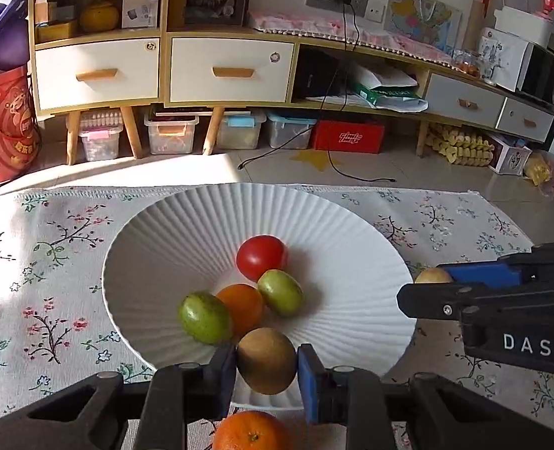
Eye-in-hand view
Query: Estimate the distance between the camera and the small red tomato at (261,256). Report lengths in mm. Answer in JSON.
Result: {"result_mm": 267}
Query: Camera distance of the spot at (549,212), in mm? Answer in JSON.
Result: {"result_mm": 1418}
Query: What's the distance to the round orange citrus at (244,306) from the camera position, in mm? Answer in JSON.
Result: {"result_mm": 225}
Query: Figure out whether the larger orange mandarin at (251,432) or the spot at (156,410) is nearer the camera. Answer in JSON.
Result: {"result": "spot at (156,410)"}
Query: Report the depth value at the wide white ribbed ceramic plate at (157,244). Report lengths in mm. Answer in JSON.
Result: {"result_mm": 263}
